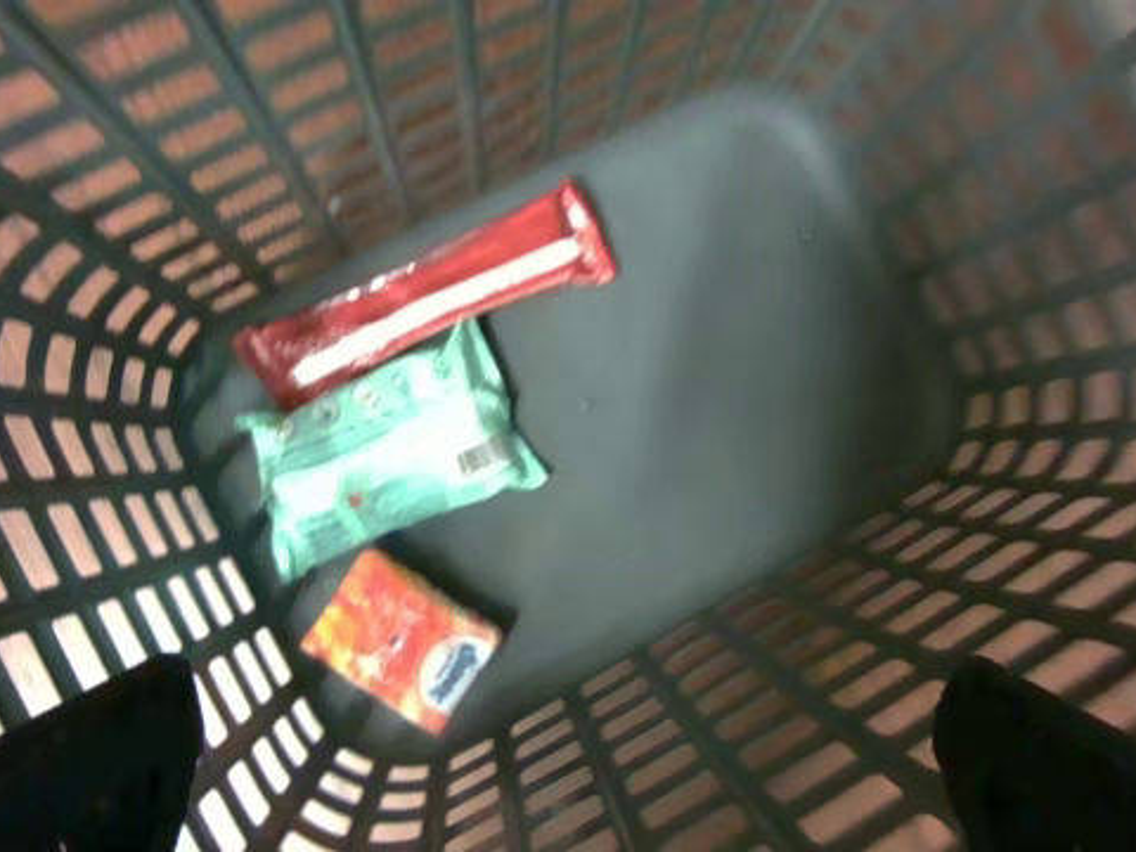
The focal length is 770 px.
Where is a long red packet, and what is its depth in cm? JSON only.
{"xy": [540, 249], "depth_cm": 36.4}
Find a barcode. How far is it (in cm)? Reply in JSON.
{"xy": [488, 453], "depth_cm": 34.8}
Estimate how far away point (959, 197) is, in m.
0.34
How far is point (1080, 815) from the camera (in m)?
0.07
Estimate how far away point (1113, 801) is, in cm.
6.5
